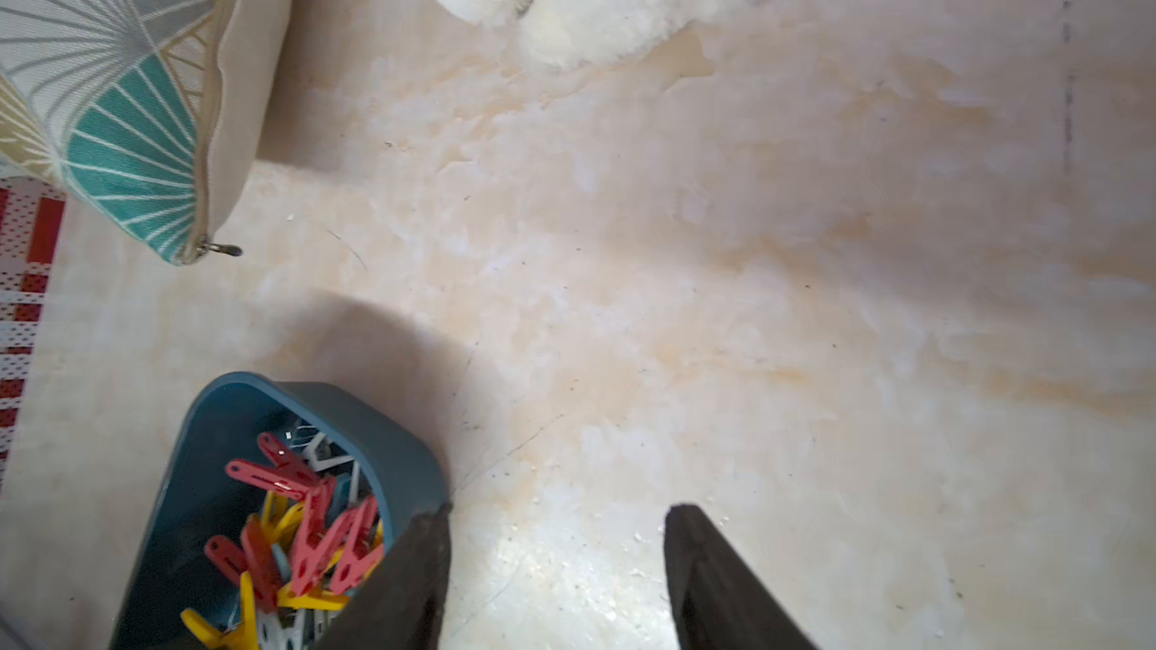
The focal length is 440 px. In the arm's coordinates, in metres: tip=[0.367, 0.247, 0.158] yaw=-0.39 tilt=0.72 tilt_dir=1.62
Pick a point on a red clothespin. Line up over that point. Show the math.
Red clothespin: pixel (263, 572)
Where the gripper would land: (657, 449)
Gap right in the picture ~ -0.233 m
Gap up in the picture ~ -0.076 m
Picture right, in the arm's axes = (cos(yaw), sin(yaw)) = (cos(-0.39), sin(-0.39)) = (0.925, -0.380)
Picture up, in the arm's axes = (-sin(yaw), cos(yaw)) = (0.380, 0.925)
Move = gap right * picture right + gap up * picture up = -0.233 * (0.925, -0.380) + (-0.076) * (0.380, 0.925) = (-0.244, 0.018) m
Target = tip + move = (0.367, 0.247) + (-0.244, 0.018) = (0.123, 0.265) m
Distance to move = sqrt((-0.244)**2 + 0.018**2) = 0.245 m
Lined up before the move (within 0.02 m)? 0.245 >= 0.02, so no
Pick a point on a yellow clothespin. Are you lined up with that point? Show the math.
Yellow clothespin: pixel (237, 640)
Where the gripper would land: (657, 449)
Gap right in the picture ~ -0.227 m
Gap up in the picture ~ -0.102 m
Picture right, in the arm's axes = (cos(yaw), sin(yaw)) = (cos(-0.39), sin(-0.39)) = (0.925, -0.380)
Picture up, in the arm's axes = (-sin(yaw), cos(yaw)) = (0.380, 0.925)
Move = gap right * picture right + gap up * picture up = -0.227 * (0.925, -0.380) + (-0.102) * (0.380, 0.925) = (-0.249, -0.008) m
Target = tip + move = (0.367, 0.247) + (-0.249, -0.008) = (0.118, 0.239) m
Distance to move = sqrt((-0.249)**2 + (-0.008)**2) = 0.249 m
Lined up (within 0.02 m)? 0.249 >= 0.02, so no
